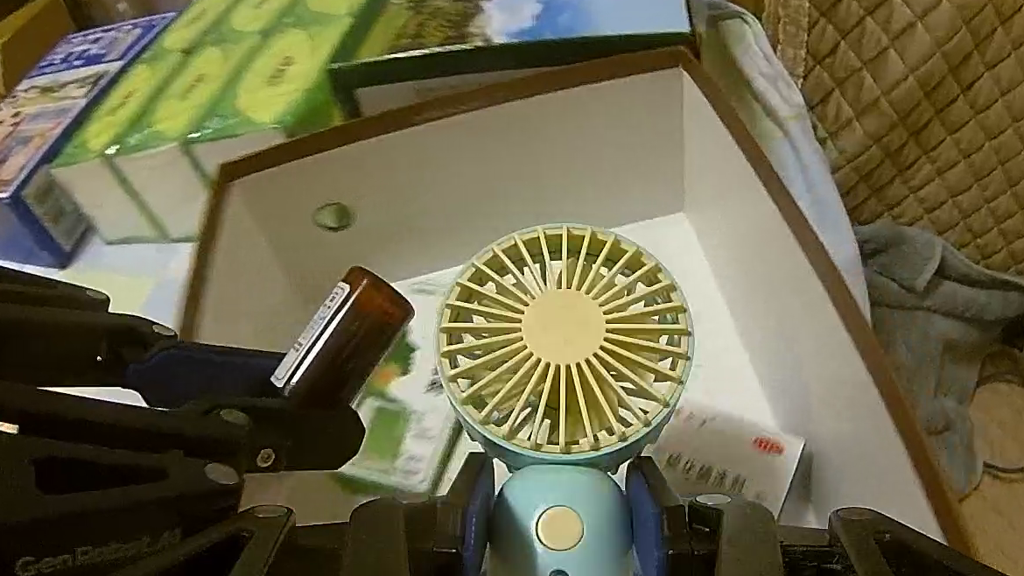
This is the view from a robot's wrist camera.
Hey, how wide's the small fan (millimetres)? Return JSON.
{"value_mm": 54}
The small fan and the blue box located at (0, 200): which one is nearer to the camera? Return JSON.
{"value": "small fan"}
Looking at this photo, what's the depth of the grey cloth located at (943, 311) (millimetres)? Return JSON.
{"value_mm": 532}
